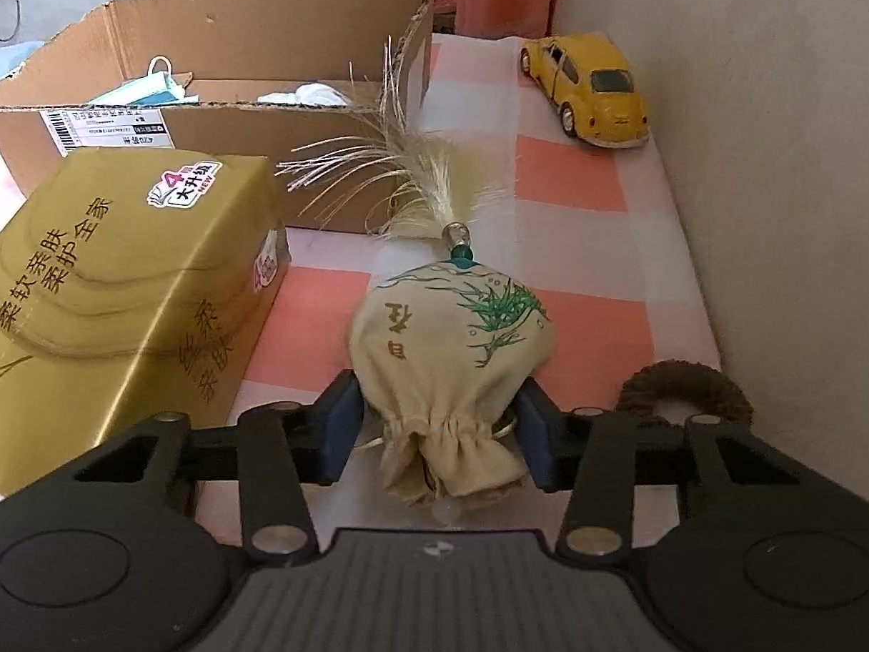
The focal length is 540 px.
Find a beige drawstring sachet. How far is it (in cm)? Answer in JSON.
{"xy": [450, 352], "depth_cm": 13.2}
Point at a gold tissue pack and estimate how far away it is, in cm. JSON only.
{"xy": [93, 287], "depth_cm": 12.4}
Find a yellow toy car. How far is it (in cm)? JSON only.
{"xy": [589, 91], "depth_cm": 27.0}
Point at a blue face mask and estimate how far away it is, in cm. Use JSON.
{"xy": [150, 87], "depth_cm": 23.1}
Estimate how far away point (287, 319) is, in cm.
19.5
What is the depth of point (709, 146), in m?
0.219
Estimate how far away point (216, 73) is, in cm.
31.3
